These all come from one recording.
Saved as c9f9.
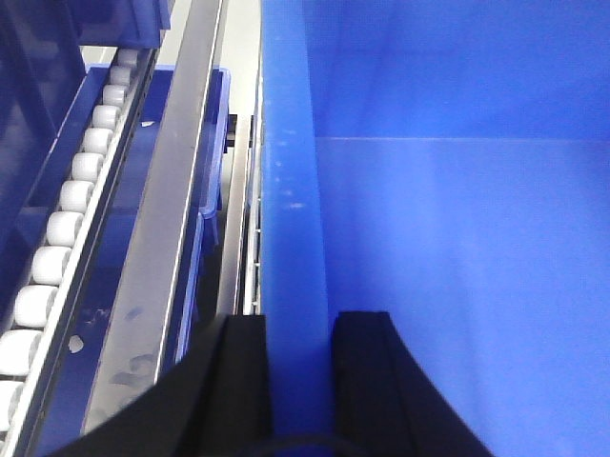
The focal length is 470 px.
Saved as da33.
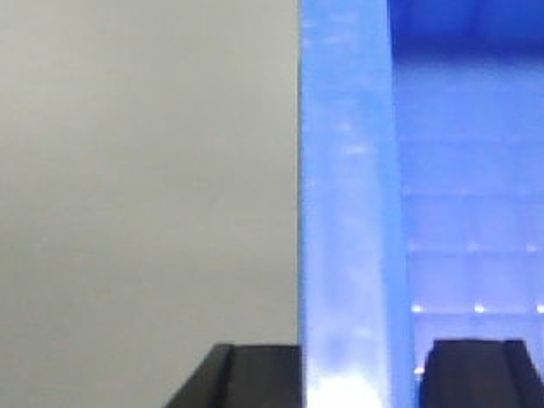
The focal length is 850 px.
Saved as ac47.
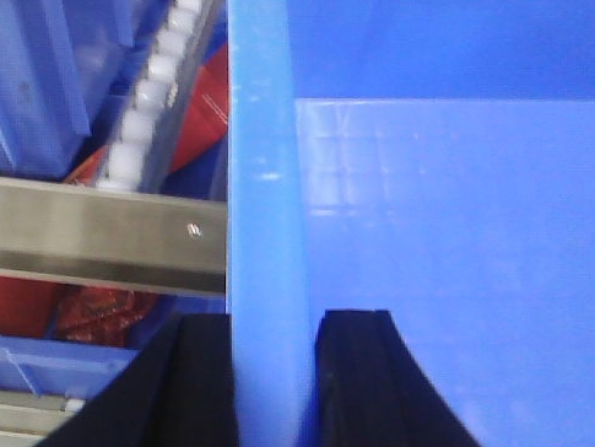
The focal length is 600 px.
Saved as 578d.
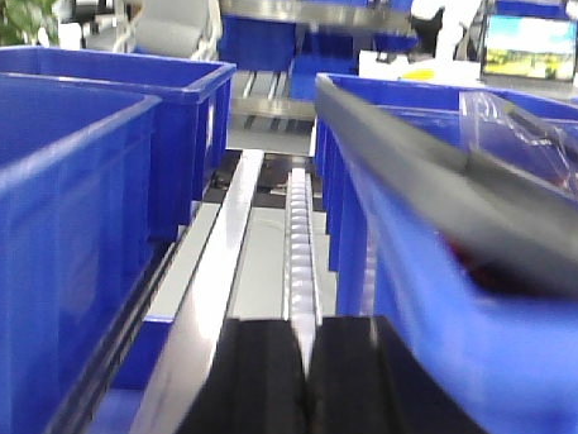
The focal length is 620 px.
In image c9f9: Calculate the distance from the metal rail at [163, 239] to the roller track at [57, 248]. 100 mm
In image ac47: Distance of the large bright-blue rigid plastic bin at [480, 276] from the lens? 299 mm
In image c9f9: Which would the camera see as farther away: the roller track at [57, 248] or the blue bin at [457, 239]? the roller track
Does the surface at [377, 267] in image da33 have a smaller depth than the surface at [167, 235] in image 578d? yes
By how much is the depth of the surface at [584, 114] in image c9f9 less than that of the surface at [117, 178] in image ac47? 52 mm
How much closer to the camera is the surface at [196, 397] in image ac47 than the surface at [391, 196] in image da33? 27 mm
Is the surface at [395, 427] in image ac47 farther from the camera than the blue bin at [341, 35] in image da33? no
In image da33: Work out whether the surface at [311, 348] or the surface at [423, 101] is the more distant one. the surface at [423, 101]
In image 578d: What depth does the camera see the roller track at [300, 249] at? 704 mm
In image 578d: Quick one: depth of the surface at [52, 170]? 338 mm
